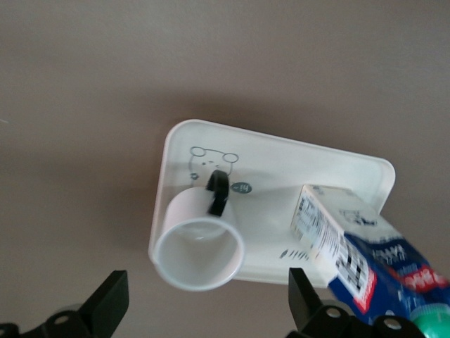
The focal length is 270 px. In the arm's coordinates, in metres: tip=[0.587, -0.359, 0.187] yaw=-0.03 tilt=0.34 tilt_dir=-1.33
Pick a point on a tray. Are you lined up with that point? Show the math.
Tray: at (273, 158)
Going straight down, the gripper lands at: (203, 160)
Gap right in the image ≈ 0.089 m
Gap up in the image ≈ -0.002 m
Image right, in the arm's axes = (cos(yaw), sin(yaw)) = (cos(-0.03), sin(-0.03)) = (1.000, -0.030)
Image up, in the arm's axes = (-sin(yaw), cos(yaw)) = (0.030, 1.000)
Move = gap right × image right + gap up × image up = 0.089 × (1.000, -0.030) + (-0.002) × (0.030, 1.000) = (0.089, -0.005) m
Target = tip + move = (0.587, -0.359) + (0.089, -0.005) = (0.676, -0.364) m
Length of the move = √(0.089² + (-0.005)²) = 0.089 m
Lined up (within 0.02 m)? 0.089 ≥ 0.02, so no
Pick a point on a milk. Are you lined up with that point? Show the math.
Milk: at (365, 253)
Going straight down, the gripper lands at: (203, 160)
Gap right in the image ≈ 0.145 m
Gap up in the image ≈ -0.050 m
Image right, in the arm's axes = (cos(yaw), sin(yaw)) = (cos(-0.03), sin(-0.03)) = (1.000, -0.030)
Image up, in the arm's axes = (-sin(yaw), cos(yaw)) = (0.030, 1.000)
Move = gap right × image right + gap up × image up = 0.145 × (1.000, -0.030) + (-0.050) × (0.030, 1.000) = (0.143, -0.054) m
Target = tip + move = (0.587, -0.359) + (0.143, -0.054) = (0.730, -0.413) m
Length of the move = √(0.143² + (-0.054)²) = 0.153 m
Lined up (within 0.02 m)? 0.153 ≥ 0.02, so no
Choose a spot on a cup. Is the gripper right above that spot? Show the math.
Cup: at (198, 250)
Going straight down, the gripper lands at: (203, 160)
Gap right in the image ≈ -0.013 m
Gap up in the image ≈ -0.118 m
Image right, in the arm's axes = (cos(yaw), sin(yaw)) = (cos(-0.03), sin(-0.03)) = (1.000, -0.030)
Image up, in the arm's axes = (-sin(yaw), cos(yaw)) = (0.030, 1.000)
Move = gap right × image right + gap up × image up = -0.013 × (1.000, -0.030) + (-0.118) × (0.030, 1.000) = (-0.017, -0.118) m
Target = tip + move = (0.587, -0.359) + (-0.017, -0.118) = (0.570, -0.477) m
Length of the move = √((-0.017)² + (-0.118)²) = 0.119 m
Lined up (within 0.02 m)? 0.119 ≥ 0.02, so no
